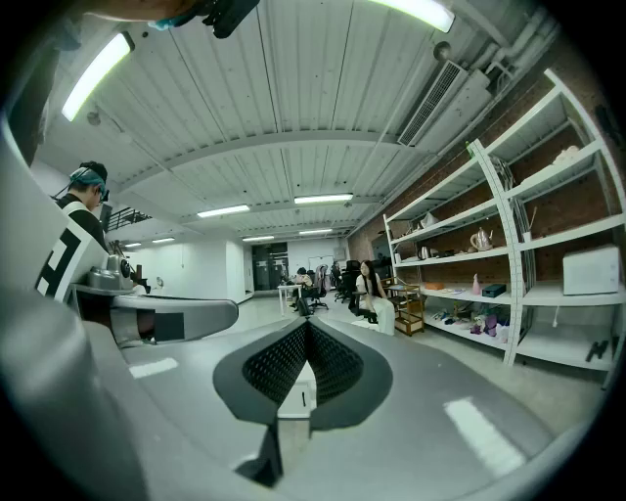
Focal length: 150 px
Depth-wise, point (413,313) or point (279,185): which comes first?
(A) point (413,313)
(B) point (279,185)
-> (A) point (413,313)
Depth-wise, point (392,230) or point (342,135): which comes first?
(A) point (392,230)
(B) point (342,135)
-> (B) point (342,135)
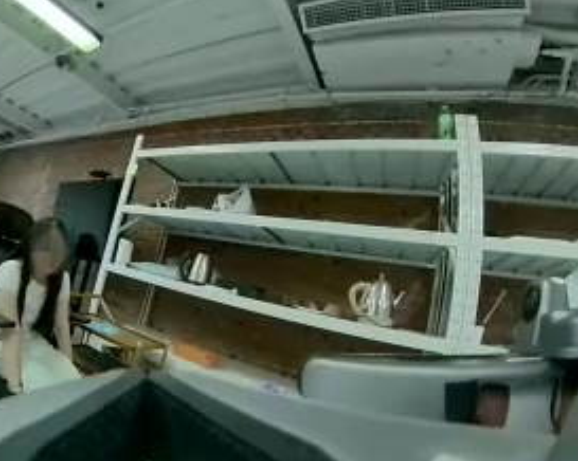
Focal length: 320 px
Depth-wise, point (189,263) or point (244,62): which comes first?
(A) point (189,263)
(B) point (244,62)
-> (A) point (189,263)
